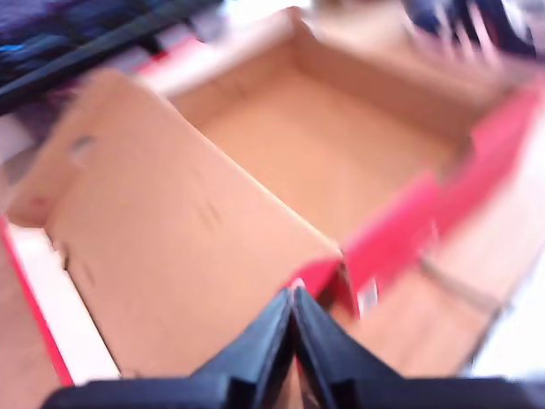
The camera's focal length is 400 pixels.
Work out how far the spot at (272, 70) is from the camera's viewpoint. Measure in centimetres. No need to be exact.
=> 54
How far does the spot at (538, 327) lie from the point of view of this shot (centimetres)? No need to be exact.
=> 30
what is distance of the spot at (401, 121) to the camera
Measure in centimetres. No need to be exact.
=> 46
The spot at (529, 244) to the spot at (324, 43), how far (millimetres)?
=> 323
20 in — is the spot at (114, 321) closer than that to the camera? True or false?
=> true
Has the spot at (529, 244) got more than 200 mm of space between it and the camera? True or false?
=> true
